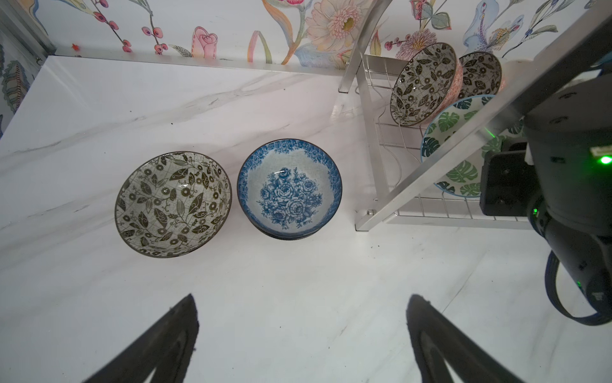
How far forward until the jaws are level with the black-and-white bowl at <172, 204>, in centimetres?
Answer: Around 17.2 cm to go.
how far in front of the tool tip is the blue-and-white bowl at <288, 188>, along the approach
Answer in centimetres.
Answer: 19.5 cm along the approach axis.
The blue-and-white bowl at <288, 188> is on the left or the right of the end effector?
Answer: It's left for the blue-and-white bowl at <288, 188>.
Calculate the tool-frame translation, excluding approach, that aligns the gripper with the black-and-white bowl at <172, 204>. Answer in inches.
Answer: The gripper should go 6.5 in to the left and 2.1 in down.
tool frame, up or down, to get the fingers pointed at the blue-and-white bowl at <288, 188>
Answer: In the gripper's own frame, pointing straight at the blue-and-white bowl at <288, 188> requires the gripper to move down.
